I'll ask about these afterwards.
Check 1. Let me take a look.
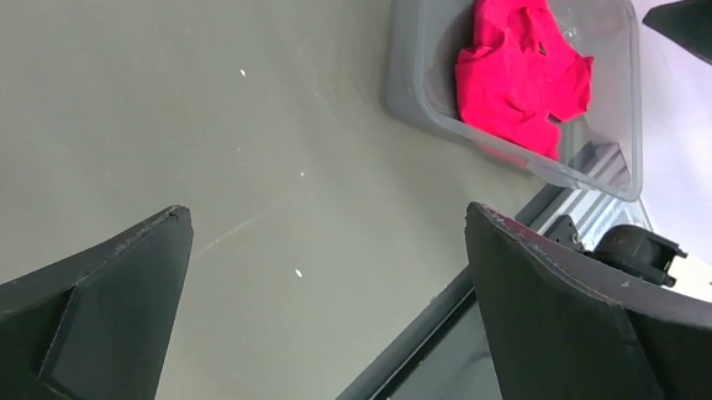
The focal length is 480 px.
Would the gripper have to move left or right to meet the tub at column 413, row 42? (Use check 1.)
Right
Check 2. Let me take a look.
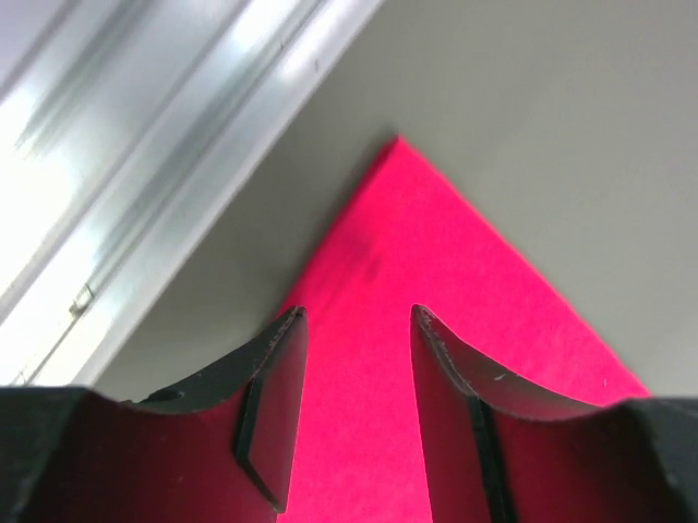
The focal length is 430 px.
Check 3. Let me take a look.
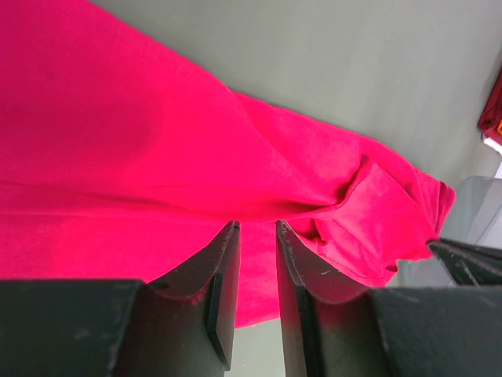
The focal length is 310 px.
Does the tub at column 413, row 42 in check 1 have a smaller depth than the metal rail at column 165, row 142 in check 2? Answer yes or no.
No
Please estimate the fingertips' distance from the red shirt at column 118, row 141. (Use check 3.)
9.2 centimetres
